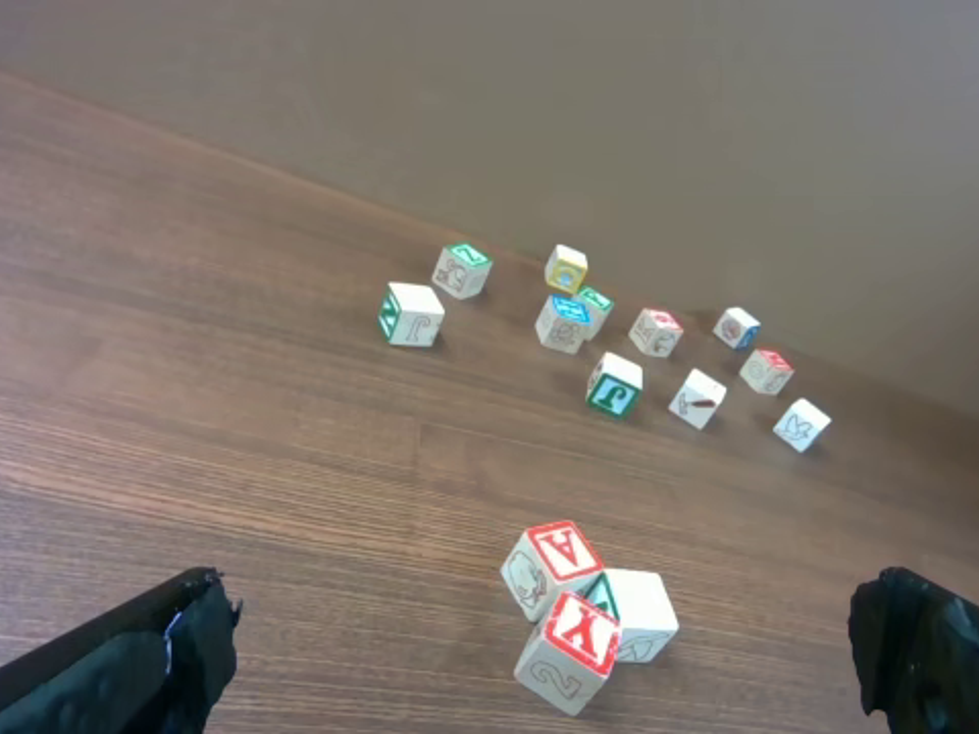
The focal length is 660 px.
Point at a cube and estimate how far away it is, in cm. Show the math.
Position in the image: (568, 655)
Edge pixels: (543, 695), (600, 611)
Apparent span = √((600 - 543)² + (695 - 611)²) = 102 px
Physical span ≈ 4.0 cm
Depth = focal length · physical span / apparent span = 660 · 4.0 / 102 = 25.9 cm
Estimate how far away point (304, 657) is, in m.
0.24
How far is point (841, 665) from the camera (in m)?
0.36
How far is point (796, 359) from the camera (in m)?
0.70
